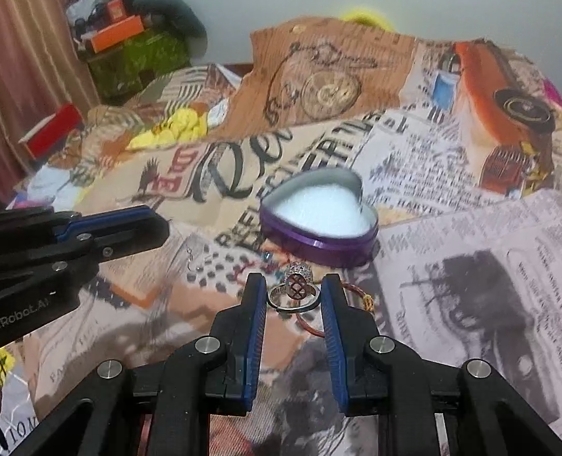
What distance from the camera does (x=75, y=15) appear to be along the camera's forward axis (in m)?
1.259

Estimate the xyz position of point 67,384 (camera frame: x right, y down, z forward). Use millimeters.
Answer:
(-176, 133, 197)

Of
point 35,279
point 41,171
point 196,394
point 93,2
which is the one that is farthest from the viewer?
point 93,2

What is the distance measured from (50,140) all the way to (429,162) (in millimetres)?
1276

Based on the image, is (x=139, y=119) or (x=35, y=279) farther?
(x=139, y=119)

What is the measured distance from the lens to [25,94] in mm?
1222

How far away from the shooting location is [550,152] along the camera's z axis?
0.406m

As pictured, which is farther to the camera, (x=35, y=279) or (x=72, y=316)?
(x=72, y=316)

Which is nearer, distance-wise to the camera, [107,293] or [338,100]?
[107,293]

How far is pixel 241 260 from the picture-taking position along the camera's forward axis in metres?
0.265

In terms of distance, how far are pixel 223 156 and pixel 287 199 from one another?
0.153 metres

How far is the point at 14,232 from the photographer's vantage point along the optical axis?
0.409 feet

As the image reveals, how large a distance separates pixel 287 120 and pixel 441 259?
0.460 metres

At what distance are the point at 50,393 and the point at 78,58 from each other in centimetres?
190.9

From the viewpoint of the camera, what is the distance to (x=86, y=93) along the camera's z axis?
1523 mm

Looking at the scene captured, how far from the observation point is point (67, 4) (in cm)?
130.2

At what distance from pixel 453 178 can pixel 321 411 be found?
27.6 cm

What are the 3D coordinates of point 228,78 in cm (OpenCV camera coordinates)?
(-18.1, -50.9, 99.6)

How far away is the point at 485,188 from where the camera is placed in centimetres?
29.4

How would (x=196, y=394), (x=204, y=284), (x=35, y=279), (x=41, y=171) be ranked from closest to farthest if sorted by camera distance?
(x=196, y=394)
(x=35, y=279)
(x=204, y=284)
(x=41, y=171)

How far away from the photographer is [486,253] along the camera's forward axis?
9.32 inches

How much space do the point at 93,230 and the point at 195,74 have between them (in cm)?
111.1

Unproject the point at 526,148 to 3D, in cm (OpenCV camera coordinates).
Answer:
(44.0, -13.5, 43.4)
